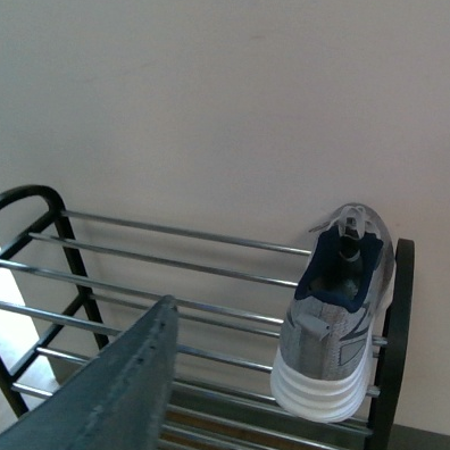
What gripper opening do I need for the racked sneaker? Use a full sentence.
The breadth of the racked sneaker is about 7.0 centimetres.

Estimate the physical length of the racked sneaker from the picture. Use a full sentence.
The actual length of the racked sneaker is close to 20.7 centimetres.

